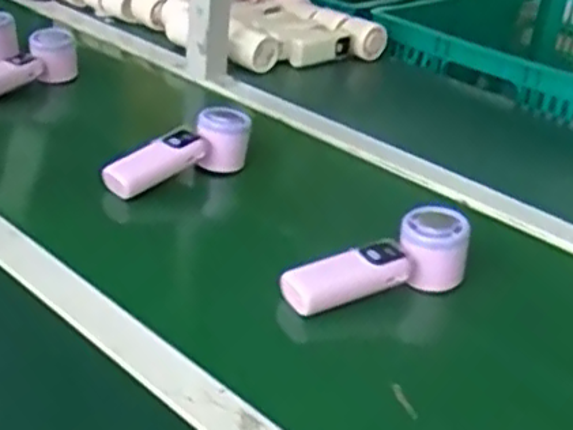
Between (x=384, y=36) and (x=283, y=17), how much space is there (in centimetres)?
17.6

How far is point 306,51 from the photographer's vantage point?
118.7 centimetres

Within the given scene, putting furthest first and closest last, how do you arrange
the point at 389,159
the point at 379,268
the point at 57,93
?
the point at 57,93
the point at 389,159
the point at 379,268

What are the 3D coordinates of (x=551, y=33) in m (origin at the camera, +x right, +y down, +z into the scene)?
(0.584, -0.400, 1.784)

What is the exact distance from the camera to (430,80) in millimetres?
1211

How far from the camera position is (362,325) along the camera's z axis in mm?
689

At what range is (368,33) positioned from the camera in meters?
1.227

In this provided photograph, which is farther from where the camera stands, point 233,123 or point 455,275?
point 233,123

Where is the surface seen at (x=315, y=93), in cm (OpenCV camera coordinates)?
(4.3, -18.3, 120.5)

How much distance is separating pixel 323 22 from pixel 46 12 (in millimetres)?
466

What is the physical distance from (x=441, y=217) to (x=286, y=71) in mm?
555

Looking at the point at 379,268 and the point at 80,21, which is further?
the point at 80,21

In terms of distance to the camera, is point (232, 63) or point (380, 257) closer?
point (380, 257)

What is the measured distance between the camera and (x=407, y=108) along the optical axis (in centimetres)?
121.3

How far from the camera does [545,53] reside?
179.9 centimetres

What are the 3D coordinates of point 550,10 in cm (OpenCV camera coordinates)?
(57.4, -44.5, 176.2)

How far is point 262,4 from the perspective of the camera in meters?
1.319

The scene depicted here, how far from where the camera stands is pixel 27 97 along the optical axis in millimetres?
1049

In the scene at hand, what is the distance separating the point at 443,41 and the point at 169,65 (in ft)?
1.409

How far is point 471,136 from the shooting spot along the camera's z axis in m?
1.180

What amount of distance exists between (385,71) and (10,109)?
553mm

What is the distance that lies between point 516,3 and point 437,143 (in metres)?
0.673

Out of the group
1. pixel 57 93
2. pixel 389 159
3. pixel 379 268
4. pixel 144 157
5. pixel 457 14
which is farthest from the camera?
pixel 457 14
